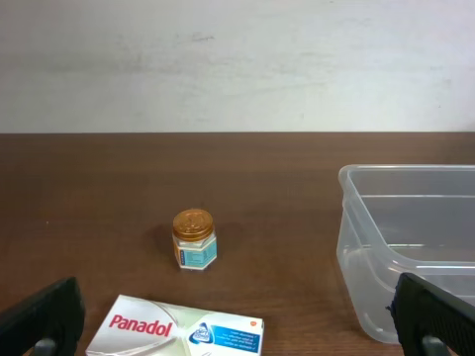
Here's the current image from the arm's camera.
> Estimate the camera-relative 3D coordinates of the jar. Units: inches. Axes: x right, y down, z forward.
(-1.8, 1.7, 12.2)
